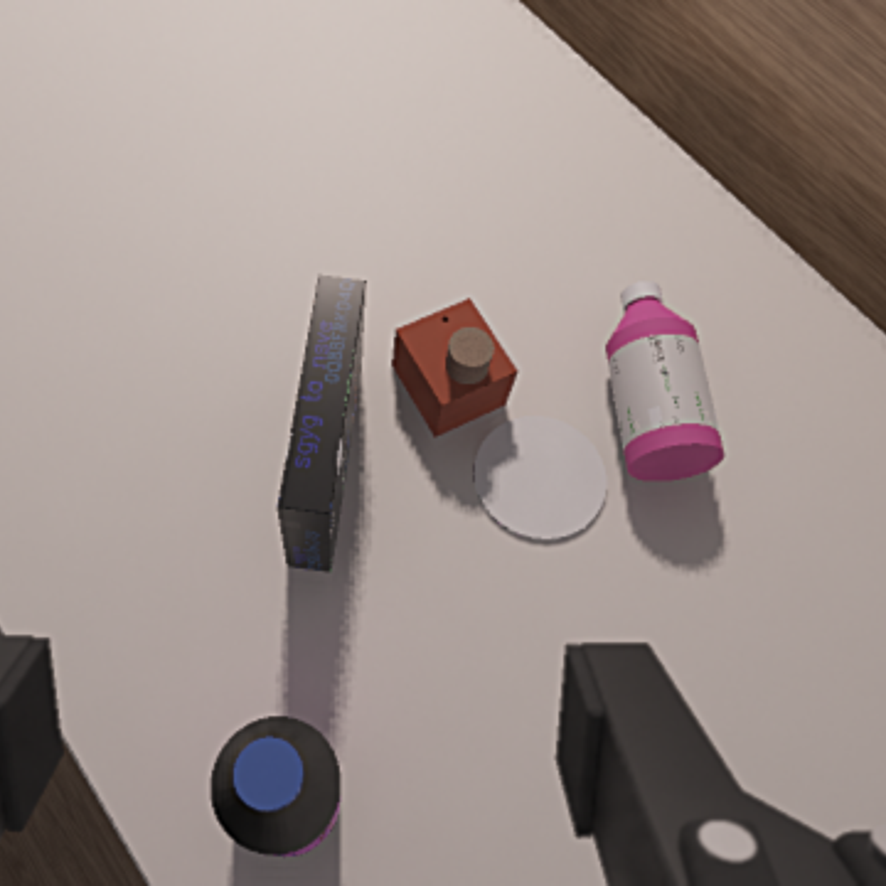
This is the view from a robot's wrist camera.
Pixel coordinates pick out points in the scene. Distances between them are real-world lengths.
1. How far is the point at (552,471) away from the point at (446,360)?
about 4.6 inches
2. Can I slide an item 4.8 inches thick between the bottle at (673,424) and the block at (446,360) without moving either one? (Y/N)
N
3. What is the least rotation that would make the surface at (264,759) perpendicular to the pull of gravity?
about 0 degrees
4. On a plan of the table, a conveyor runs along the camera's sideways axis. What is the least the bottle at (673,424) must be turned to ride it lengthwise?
about 85 degrees
